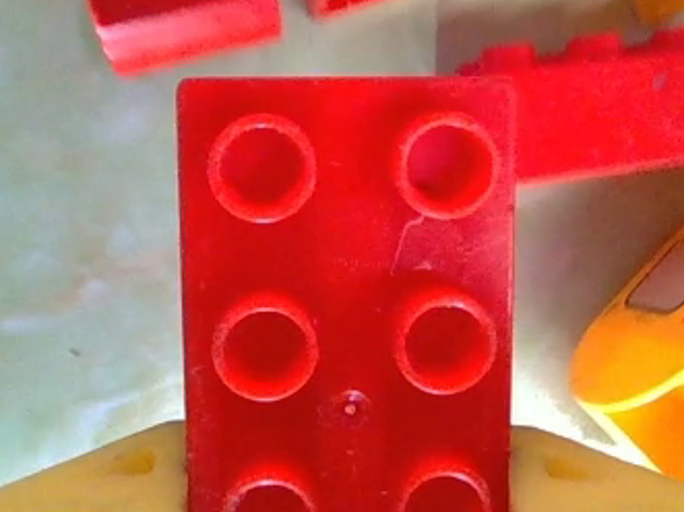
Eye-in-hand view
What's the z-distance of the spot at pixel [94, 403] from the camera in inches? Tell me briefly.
Estimated at 6.2 inches.
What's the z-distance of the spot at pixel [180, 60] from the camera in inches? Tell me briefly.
Estimated at 5.8 inches.
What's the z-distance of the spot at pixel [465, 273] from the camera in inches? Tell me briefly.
Estimated at 2.9 inches.
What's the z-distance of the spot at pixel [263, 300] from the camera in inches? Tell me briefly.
Estimated at 2.8 inches.
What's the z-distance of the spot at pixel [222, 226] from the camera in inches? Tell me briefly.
Estimated at 2.8 inches.
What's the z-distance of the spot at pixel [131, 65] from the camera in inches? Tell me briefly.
Estimated at 5.7 inches.
